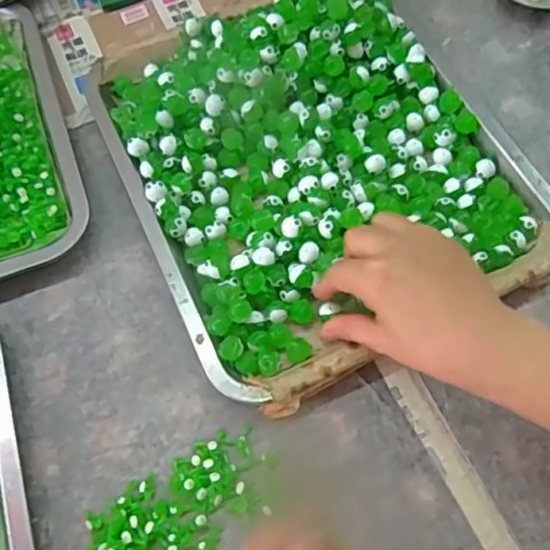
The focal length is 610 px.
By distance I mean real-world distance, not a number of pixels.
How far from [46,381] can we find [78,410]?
3.1cm

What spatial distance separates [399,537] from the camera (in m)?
0.346

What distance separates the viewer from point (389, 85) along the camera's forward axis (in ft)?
1.508

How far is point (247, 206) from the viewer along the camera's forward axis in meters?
0.424

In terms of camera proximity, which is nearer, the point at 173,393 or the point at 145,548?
the point at 145,548

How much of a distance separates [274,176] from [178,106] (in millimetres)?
89

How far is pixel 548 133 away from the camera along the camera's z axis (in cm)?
45.4

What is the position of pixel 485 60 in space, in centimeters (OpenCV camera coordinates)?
(16.8, -17.1, 48.4)

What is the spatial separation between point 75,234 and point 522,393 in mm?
303

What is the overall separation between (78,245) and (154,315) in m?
0.079

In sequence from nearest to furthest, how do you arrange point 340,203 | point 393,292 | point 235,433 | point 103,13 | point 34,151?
point 393,292 < point 235,433 < point 340,203 < point 34,151 < point 103,13

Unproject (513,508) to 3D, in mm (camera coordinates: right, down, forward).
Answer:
(139, 136, 348)

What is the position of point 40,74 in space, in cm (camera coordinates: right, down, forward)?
(-18.3, -15.7, 48.3)

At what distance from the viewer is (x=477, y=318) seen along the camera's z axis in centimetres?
31.4

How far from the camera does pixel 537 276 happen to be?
0.388 metres

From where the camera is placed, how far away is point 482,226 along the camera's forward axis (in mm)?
412

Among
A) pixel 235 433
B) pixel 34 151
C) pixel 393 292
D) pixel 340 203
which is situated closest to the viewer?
pixel 393 292

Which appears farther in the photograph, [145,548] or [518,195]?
[518,195]

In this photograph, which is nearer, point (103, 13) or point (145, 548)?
point (145, 548)

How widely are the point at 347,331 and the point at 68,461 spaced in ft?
0.624

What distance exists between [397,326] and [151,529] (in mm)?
184

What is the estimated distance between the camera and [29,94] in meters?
0.490

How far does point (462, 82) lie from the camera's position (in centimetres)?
46.6
